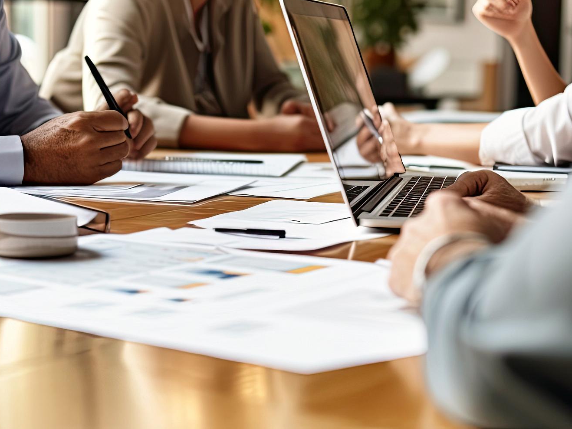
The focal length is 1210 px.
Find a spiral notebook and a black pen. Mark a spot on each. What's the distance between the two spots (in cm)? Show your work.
Spiral notebook: at (219, 164), depth ≈ 138.1 cm
Black pen: at (210, 160), depth ≈ 140.3 cm
Difference across the image ≈ 1.3 cm
Depth difference = 140.3 - 138.1 = 2.2 cm
Straight-line distance = √(difference across the image² + depth difference²) = √(1.3² + 2.2²) = 2.6 cm
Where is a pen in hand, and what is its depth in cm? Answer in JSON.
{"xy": [108, 94], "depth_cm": 131.1}
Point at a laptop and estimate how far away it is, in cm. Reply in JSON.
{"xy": [352, 115], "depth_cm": 111.4}
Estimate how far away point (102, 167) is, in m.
1.25
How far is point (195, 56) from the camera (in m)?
1.92
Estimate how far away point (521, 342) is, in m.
0.61
